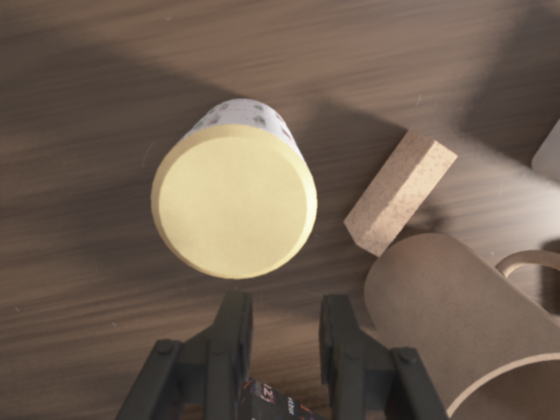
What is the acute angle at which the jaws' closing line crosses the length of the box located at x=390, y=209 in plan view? 59°
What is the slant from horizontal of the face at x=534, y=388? 90°
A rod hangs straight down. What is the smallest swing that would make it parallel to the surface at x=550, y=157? 0°
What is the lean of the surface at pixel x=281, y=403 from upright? 0°
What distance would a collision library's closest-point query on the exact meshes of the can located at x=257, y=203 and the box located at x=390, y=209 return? 2.3 inches
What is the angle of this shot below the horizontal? 69°
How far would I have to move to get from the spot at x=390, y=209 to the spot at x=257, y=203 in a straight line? 4.8 inches
